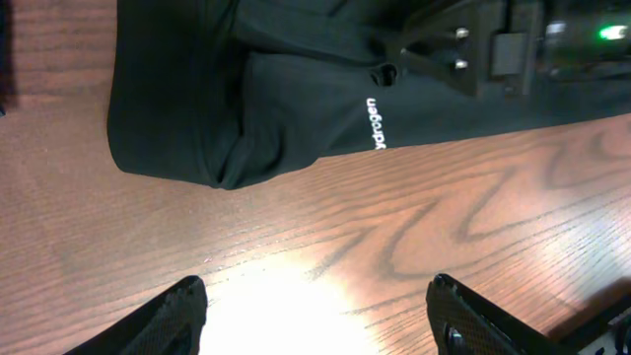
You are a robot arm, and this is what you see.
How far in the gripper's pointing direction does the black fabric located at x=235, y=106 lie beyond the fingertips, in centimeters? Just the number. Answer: 19.0
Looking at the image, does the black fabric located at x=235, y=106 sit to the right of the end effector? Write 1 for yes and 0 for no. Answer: 0
